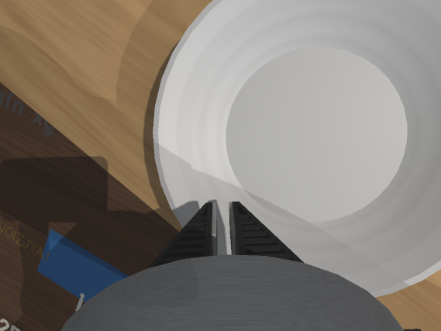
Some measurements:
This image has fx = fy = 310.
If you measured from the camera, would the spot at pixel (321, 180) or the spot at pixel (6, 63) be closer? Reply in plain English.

Checking the spot at pixel (321, 180) against the spot at pixel (6, 63), the one with less depth is the spot at pixel (321, 180).

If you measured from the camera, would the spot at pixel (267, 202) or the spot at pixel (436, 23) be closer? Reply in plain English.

Checking the spot at pixel (267, 202) against the spot at pixel (436, 23), the one with less depth is the spot at pixel (436, 23).

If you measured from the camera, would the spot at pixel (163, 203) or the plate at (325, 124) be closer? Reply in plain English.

Checking the spot at pixel (163, 203) against the plate at (325, 124), the one with less depth is the plate at (325, 124).

